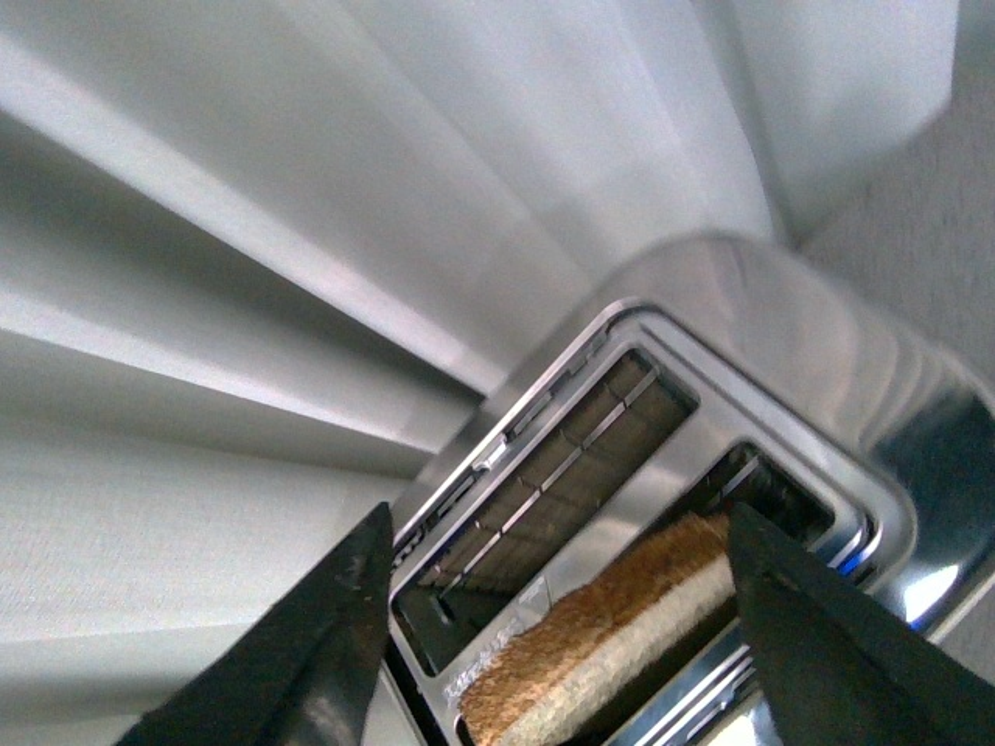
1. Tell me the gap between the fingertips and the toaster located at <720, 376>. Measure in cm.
12.5
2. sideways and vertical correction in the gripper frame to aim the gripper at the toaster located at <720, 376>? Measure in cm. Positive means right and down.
6.5, 3.2
